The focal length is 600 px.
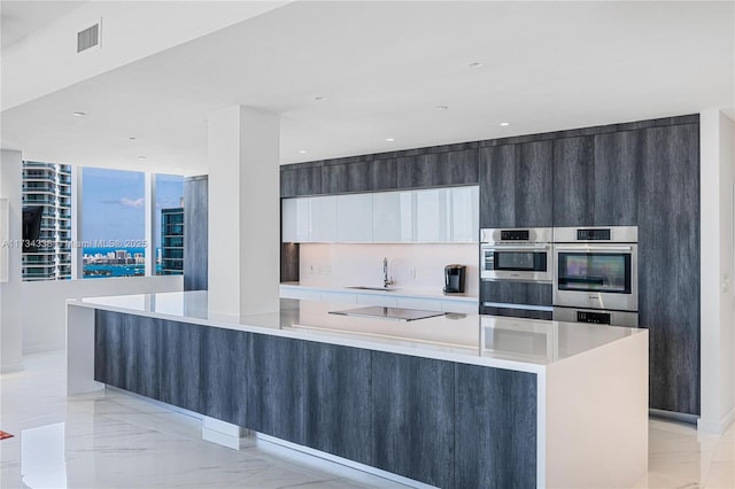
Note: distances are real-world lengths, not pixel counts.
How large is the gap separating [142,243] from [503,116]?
19.8ft

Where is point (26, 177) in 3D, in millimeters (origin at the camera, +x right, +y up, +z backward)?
(-4299, 848, -7562)

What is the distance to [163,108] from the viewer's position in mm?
4215

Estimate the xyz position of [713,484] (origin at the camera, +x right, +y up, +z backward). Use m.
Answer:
(1.95, -1.35, -3.37)

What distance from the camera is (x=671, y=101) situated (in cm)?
400

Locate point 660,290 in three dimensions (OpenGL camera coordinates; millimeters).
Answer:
(2224, -352, -4539)

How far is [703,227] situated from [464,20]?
2845mm

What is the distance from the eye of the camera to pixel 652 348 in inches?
179

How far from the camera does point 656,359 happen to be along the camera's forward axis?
14.8 feet

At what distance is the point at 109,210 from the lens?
8289mm

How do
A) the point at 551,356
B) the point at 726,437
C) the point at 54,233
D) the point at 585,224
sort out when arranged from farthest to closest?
the point at 54,233
the point at 585,224
the point at 726,437
the point at 551,356

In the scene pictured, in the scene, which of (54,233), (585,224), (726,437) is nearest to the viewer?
(726,437)

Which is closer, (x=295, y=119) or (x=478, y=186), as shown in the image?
(x=295, y=119)

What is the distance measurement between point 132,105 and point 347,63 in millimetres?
1801

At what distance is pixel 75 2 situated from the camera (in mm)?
3582

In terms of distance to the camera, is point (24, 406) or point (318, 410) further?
point (24, 406)

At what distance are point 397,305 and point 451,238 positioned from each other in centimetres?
94

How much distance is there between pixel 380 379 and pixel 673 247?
2.71 metres

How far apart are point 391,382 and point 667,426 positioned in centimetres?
262

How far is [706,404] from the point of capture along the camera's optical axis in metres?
4.32

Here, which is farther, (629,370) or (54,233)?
(54,233)

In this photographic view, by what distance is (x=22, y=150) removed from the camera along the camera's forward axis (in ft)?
20.4

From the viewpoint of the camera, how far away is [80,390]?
5.27 meters
